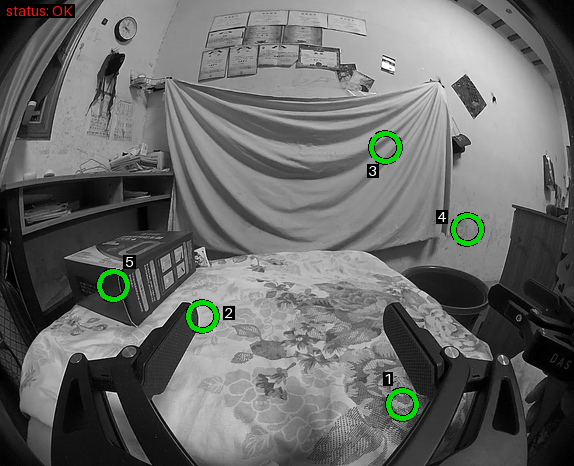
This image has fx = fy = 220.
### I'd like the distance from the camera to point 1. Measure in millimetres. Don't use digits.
One hundred fifteen millimetres.

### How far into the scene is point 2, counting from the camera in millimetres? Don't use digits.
Two hundred forty-one millimetres.

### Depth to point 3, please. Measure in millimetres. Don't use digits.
One thousand one hundred sixty-two millimetres.

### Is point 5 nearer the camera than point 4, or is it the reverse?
Point 5.

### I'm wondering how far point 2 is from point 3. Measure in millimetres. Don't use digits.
One thousand three hundred thirty-one millimetres.

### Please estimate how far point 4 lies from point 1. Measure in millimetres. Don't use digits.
One thousand seven hundred ninety-five millimetres.

